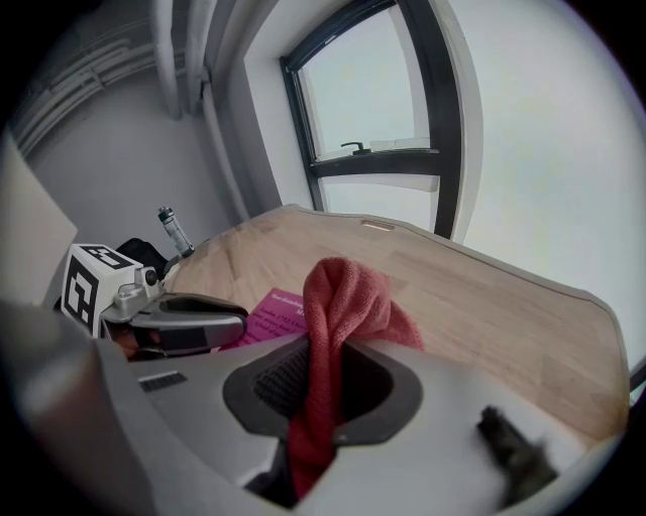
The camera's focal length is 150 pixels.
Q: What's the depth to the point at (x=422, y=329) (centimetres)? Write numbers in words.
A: sixteen centimetres
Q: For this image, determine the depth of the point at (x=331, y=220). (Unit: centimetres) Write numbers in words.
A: fifty-three centimetres
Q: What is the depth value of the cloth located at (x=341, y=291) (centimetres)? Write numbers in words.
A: ten centimetres
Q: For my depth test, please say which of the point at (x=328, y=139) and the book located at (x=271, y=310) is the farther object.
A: the point at (x=328, y=139)
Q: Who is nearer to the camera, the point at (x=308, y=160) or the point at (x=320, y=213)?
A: the point at (x=320, y=213)
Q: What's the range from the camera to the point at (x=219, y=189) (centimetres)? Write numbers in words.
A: one hundred fifty-one centimetres
